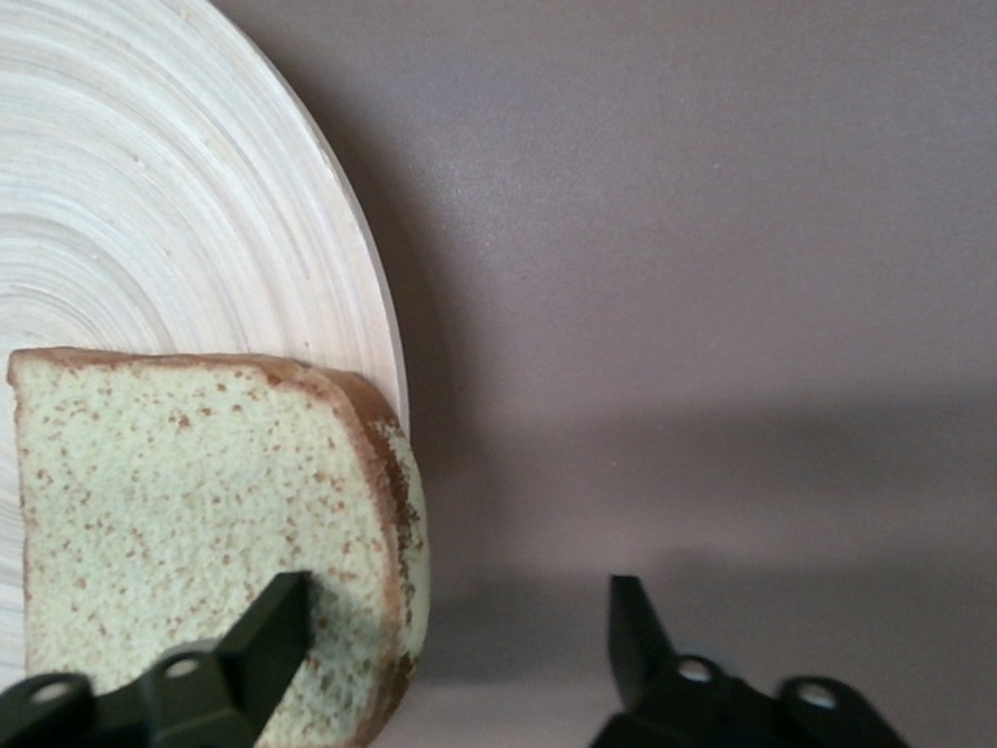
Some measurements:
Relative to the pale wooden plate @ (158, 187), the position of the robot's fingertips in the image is lower.
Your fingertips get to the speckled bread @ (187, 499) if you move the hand 3.0 inches to the left, 1.0 inches up and 0.2 inches forward.
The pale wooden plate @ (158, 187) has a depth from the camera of 7.1 inches.
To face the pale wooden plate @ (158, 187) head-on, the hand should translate 3.7 inches to the left and 4.5 inches up.
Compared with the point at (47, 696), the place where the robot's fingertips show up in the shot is higher.
